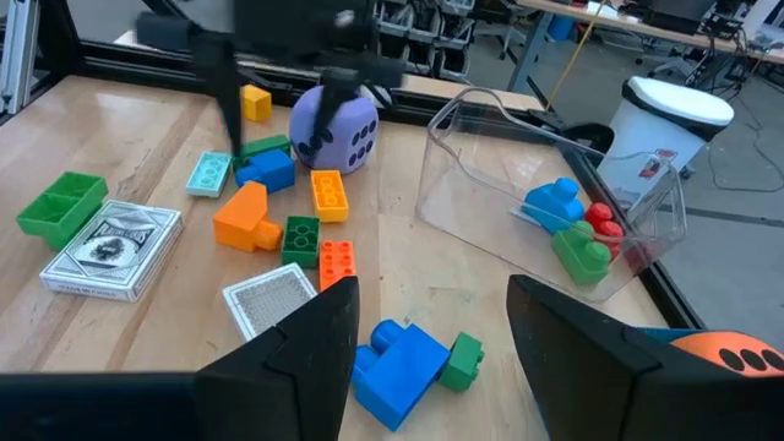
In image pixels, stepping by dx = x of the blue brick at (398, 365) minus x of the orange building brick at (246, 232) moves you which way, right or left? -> right
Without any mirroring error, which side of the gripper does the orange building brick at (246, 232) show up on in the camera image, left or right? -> left
